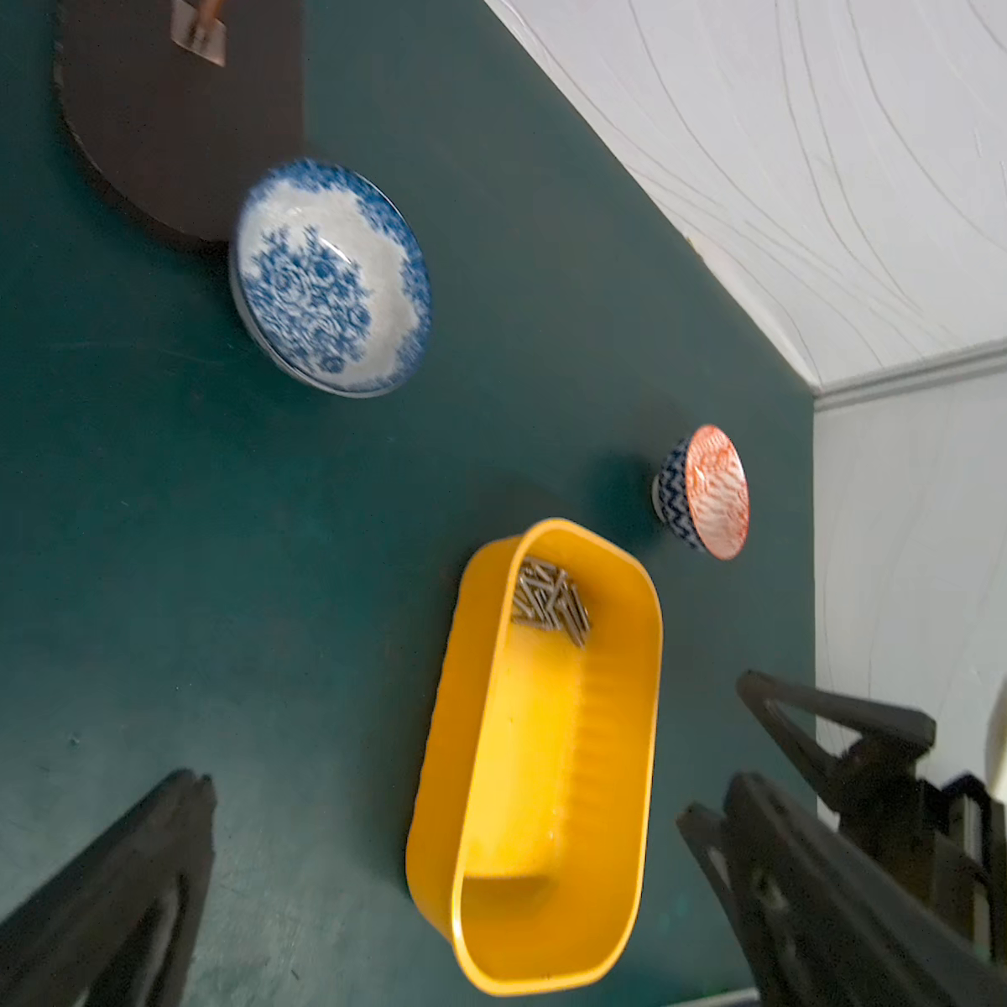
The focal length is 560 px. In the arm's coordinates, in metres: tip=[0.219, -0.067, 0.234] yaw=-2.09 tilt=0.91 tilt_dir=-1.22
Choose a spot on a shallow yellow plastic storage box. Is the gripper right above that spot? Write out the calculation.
Shallow yellow plastic storage box: pixel (526, 844)
Spot straight below the gripper: (169, 673)
Offset right in the picture ≈ 0.232 m
Offset up in the picture ≈ -0.124 m
Picture right, in the arm's axes = (cos(yaw), sin(yaw)) = (cos(-2.09), sin(-2.09)) = (-0.496, -0.868)
Picture up, in the arm's axes = (-sin(yaw), cos(yaw)) = (0.868, -0.496)
Move = offset right · picture right + offset up · picture up = 0.232 · (-0.496, -0.868) + (-0.124) · (0.868, -0.496) = (-0.223, -0.140) m
Goal = tip + move = (0.219, -0.067) + (-0.223, -0.140) = (-0.004, -0.207) m
Distance to move = √((-0.223)² + (-0.140)²) = 0.263 m
Lined up (within 0.02 m)? 0.263 ≥ 0.02, so no
